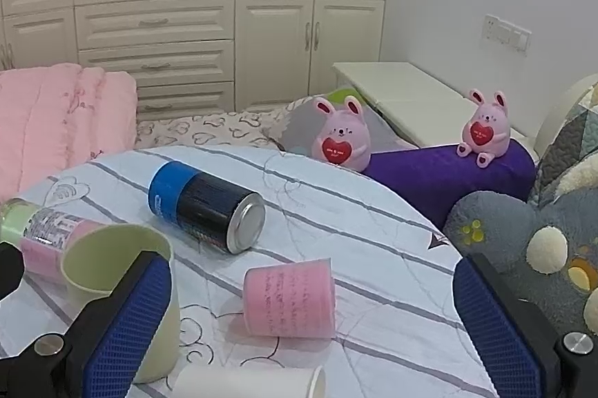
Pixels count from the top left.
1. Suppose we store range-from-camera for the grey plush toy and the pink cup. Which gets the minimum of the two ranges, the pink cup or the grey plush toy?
the pink cup
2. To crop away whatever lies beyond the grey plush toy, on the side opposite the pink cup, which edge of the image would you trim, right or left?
right
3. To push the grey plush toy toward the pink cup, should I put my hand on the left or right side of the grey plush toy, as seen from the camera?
right
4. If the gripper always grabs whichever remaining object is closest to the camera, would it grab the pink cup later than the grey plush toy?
no
